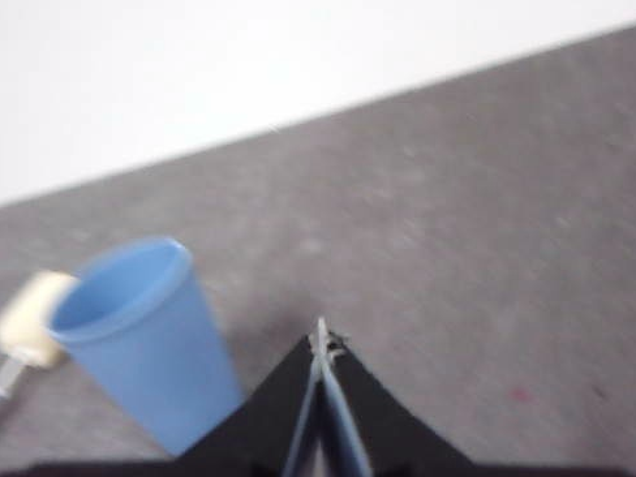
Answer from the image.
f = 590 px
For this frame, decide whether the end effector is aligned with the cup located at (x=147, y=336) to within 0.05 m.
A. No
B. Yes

A

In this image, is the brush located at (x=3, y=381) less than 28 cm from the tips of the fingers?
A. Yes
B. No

B

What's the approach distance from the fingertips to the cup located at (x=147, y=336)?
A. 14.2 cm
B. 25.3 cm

A

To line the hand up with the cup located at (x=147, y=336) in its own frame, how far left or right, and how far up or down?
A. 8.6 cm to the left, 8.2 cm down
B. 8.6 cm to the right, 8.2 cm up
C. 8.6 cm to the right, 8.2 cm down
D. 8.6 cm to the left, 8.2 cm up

A

